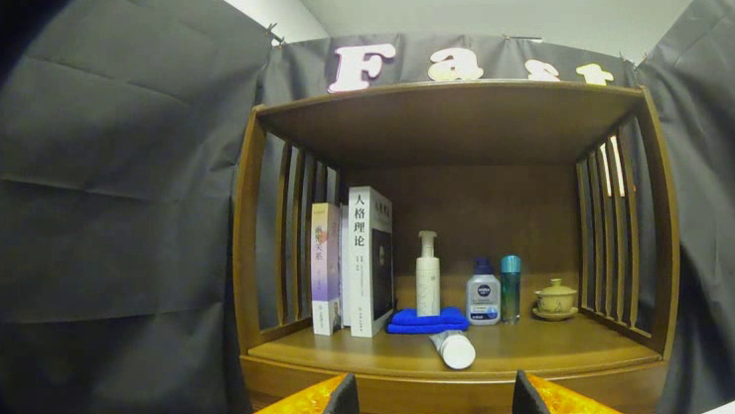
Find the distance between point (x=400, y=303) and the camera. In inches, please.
Measured from the camera, point (x=400, y=303) is 26.2 inches away.
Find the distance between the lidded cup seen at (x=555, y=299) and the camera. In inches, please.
Measured from the camera, the lidded cup seen at (x=555, y=299) is 19.5 inches away.
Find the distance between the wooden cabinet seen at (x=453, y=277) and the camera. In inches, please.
Measured from the camera, the wooden cabinet seen at (x=453, y=277) is 25.8 inches away.
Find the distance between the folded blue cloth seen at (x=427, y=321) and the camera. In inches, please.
Measured from the camera, the folded blue cloth seen at (x=427, y=321) is 19.7 inches away.
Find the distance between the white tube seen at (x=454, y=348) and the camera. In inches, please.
Measured from the camera, the white tube seen at (x=454, y=348) is 12.3 inches away.
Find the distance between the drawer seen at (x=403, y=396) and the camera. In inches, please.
Measured from the camera, the drawer seen at (x=403, y=396) is 12.1 inches away.
